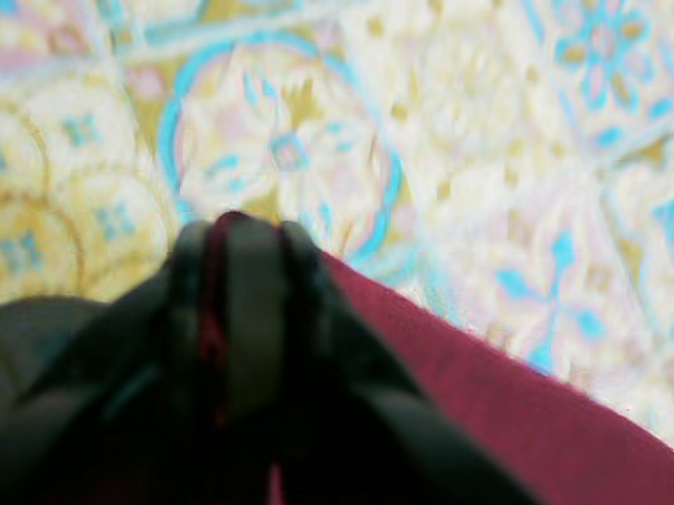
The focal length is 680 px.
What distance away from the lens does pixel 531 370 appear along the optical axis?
249 millimetres

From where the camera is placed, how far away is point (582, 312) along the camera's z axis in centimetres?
28.0

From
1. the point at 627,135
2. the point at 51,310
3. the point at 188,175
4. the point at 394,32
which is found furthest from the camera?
the point at 627,135

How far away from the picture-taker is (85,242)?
0.605 feet

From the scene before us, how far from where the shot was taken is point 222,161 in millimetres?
213

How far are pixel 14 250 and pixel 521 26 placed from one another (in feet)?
0.734

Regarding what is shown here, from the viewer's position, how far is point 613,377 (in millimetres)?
281

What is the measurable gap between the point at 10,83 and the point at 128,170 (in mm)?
40

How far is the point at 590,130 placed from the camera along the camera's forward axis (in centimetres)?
30.6

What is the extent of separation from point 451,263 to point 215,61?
0.108 metres

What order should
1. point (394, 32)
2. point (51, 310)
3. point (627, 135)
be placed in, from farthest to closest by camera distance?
point (627, 135)
point (394, 32)
point (51, 310)

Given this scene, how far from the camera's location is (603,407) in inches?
10.19

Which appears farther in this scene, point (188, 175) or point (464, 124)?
point (464, 124)

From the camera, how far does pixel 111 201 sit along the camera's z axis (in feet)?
0.627

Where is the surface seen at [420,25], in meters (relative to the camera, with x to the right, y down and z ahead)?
(0.030, -0.085, 0.270)

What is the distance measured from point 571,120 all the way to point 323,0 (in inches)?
4.72

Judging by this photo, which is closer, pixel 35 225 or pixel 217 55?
pixel 35 225

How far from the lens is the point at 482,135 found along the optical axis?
0.898 ft

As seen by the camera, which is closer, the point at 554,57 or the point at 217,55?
the point at 217,55

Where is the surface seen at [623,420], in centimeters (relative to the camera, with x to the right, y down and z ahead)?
(10.4, 6.2, 26.0)

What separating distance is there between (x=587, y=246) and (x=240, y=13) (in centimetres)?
16.5

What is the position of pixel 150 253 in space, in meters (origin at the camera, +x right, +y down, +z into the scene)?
(-0.055, 0.000, 0.194)

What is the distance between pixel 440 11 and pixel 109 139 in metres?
0.146
